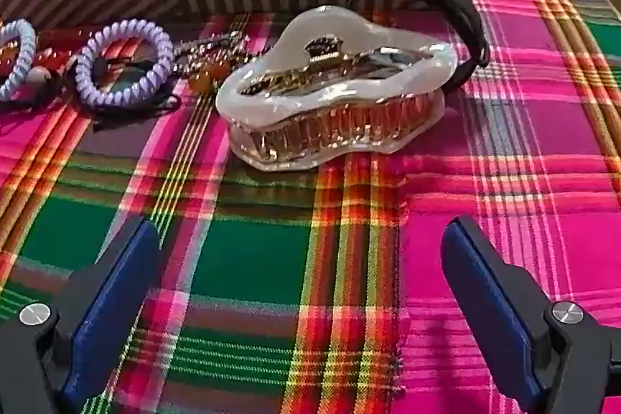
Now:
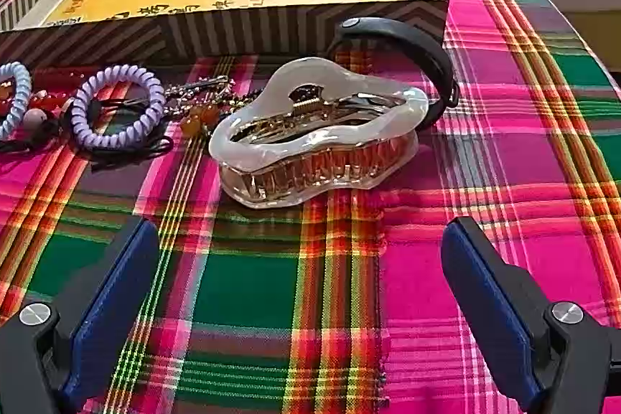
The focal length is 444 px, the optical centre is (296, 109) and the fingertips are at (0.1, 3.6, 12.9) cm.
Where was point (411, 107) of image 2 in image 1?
[439, 62]
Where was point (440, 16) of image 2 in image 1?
out of view
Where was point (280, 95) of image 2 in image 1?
[295, 47]
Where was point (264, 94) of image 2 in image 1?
[278, 45]
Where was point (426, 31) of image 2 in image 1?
out of view
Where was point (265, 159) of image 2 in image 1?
[276, 114]
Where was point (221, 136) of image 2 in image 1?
[230, 90]
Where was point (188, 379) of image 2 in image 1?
[182, 358]
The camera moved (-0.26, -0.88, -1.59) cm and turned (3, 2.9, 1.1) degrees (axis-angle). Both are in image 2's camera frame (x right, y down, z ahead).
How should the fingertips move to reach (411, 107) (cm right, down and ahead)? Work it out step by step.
In image 1: (439, 62)
Lens distortion: small
Without the rotation = (439, 62) rotated by (-3, -2.9, -1.1) degrees = (413, 83)
Parallax in y = 83 - 107 = -24 px
Pixels from centre = 83 - 109 = -26 px
Depth = (focal length * move down - pixels from centre * move ahead) / parallax = (444 * (-0.88) - (-26) * (-1.59)) / (-24) = (-390.72 - 41.34) / (-24) = -432.06 / (-24) = 18.0 cm
Right of the camera = (x - centre x) * depth / focal length = (411 - 296) * 18.0 / 444 = 4.7 cm
Down from the camera = (y - centre y) * depth / focal length = (107 - 109) * 18.0 / 444 = -0.1 cm
From the fingertips = (right, down, depth) - fingertips = (4.7, -0.1, 18.0) - (0.1, 3.6, 12.9) = (4.6, -3.7, 5.1) cm
Is that point where the fingertips would close? no
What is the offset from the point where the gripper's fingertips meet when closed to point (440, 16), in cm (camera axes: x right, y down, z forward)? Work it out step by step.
In image 1: out of view, so can't triangulate
Depth: about 25.3 cm
Right of the camera: about 8.7 cm
Down from the camera: about -5.6 cm
From the fingertips = (right, down, depth) - fingertips = (8.7, -5.6, 25.3) - (0.1, 3.6, 12.9) = (8.6, -9.2, 12.4) cm
Is that point where the fingertips would close? no
